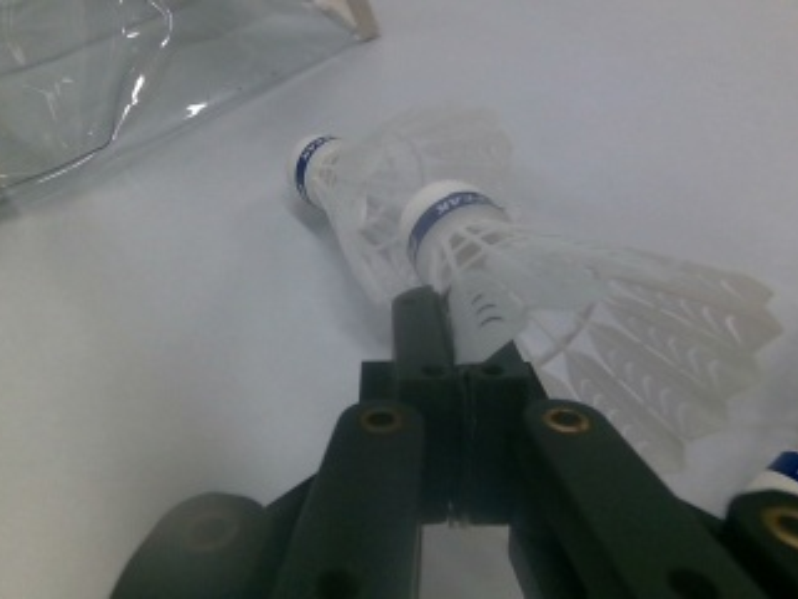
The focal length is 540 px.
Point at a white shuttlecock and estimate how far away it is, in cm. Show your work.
Pixel: (639, 328)
Opposite edges: (406, 207), (737, 392)
Apparent size = sqrt((737 - 406)^2 + (392 - 207)^2) = 379 px
True size: about 8.7 cm
Depth = focal length * true size / apparent size = 540 * 8.7 / 379 = 12.4 cm
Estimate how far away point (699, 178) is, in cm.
18.8
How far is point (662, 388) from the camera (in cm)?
11.8
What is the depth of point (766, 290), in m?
0.15
